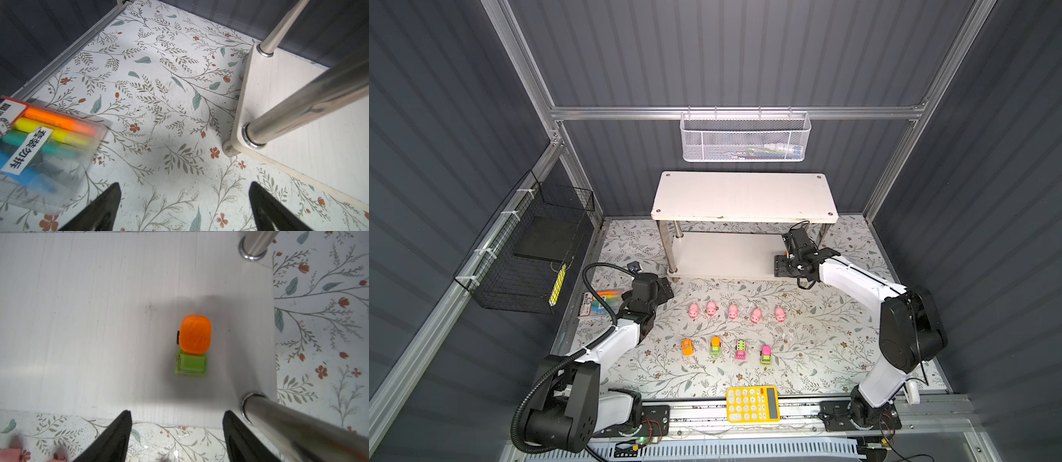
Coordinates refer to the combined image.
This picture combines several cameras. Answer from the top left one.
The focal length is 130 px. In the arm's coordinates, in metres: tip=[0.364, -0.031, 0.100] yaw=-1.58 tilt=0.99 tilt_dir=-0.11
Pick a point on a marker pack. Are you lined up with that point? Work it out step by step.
Marker pack: at (40, 139)
Where the gripper would land, going straight down: (173, 192)
Error right in the image ~ -0.160 m
Error up in the image ~ 0.051 m
Image right, in the arm's axes = (cos(yaw), sin(yaw)) = (cos(-1.58), sin(-1.58)) = (-0.009, -1.000)
Image up, in the arm's axes = (-sin(yaw), cos(yaw)) = (1.000, -0.009)
Move = error right * image right + error up * image up = -0.160 * (-0.009, -1.000) + 0.051 * (1.000, -0.009) = (0.052, 0.160) m
New position = tip + move = (0.364, -0.031) + (0.052, 0.160) = (0.416, 0.129) m
Distance to move = sqrt(0.052**2 + 0.160**2) = 0.168 m
Lined up (within 0.02 m)? 0.168 >= 0.02, so no
